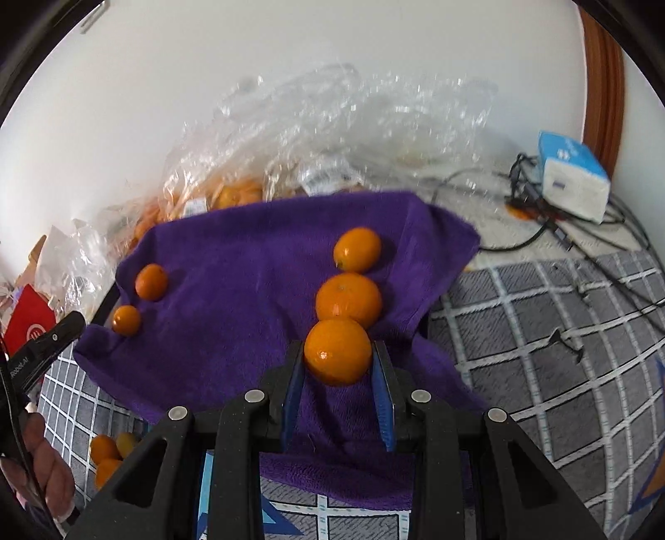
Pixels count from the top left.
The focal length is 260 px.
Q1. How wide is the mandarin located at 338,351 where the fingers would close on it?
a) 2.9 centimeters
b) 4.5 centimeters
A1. a

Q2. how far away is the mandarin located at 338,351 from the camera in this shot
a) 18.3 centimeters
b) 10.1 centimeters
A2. b

